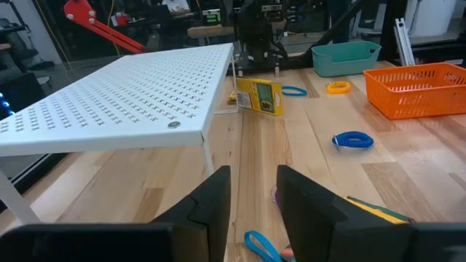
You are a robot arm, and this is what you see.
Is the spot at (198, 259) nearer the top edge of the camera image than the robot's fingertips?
No
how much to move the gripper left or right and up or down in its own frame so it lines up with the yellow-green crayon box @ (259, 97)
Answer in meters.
0.038 meters to the right and 0.039 meters down
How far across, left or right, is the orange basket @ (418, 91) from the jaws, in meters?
0.268 meters to the right
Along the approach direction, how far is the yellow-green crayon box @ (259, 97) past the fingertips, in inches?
Approx. 14.5 inches
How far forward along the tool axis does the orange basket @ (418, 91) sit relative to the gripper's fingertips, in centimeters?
Approx. 25.9 centimeters
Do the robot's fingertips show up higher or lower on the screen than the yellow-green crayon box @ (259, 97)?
Lower
